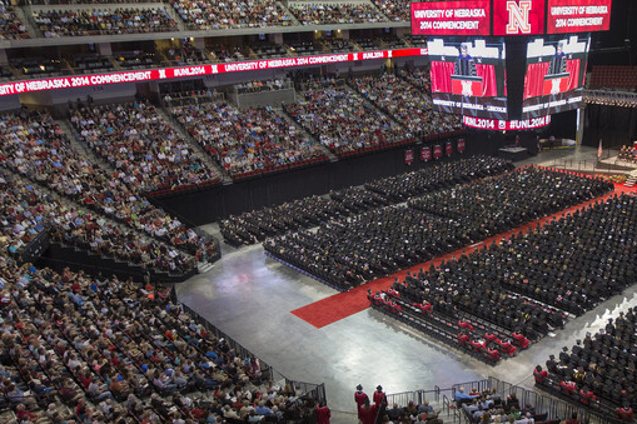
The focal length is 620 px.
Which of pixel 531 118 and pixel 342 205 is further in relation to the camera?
pixel 342 205

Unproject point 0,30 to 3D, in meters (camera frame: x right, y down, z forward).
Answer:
(-15.91, -9.07, 36.82)

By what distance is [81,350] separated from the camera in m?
18.4

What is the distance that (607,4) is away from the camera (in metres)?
25.0

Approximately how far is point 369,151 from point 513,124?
18420 mm

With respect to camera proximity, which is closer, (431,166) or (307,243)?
(307,243)

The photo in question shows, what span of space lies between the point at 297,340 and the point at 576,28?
1600 cm

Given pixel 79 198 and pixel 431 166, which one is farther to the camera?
pixel 431 166

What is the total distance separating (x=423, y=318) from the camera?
2236 cm

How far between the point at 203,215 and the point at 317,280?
11084 millimetres

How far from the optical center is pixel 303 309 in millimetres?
24889

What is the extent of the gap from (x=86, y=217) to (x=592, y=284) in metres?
22.0

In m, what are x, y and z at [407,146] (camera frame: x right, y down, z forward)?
(6.43, -4.45, 44.04)

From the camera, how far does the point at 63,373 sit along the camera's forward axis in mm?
17113

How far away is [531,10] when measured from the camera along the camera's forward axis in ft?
72.9

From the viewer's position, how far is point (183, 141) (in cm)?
3897

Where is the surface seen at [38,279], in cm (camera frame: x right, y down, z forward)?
(-932, 245, 2317)

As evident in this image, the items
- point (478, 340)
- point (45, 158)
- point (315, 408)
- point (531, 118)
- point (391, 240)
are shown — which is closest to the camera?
point (315, 408)

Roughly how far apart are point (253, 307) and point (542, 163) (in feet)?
93.0

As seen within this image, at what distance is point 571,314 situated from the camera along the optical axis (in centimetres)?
2172

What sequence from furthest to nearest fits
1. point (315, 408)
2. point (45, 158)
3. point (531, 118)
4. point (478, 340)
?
point (45, 158), point (531, 118), point (478, 340), point (315, 408)

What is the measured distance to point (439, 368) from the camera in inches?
770

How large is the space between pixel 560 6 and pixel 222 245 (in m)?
19.5
